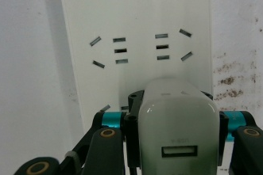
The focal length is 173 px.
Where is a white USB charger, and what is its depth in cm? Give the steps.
Pixel: (176, 139)
Opposite edges: (138, 134), (218, 134)
Apparent size = 218 - 138 = 80 px
Real size ≈ 2.9 cm
Depth = focal length * real size / apparent size = 173 * 2.9 / 80 = 6.3 cm
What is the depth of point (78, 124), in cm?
14.3
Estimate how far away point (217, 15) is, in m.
0.13
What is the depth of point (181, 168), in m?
0.06
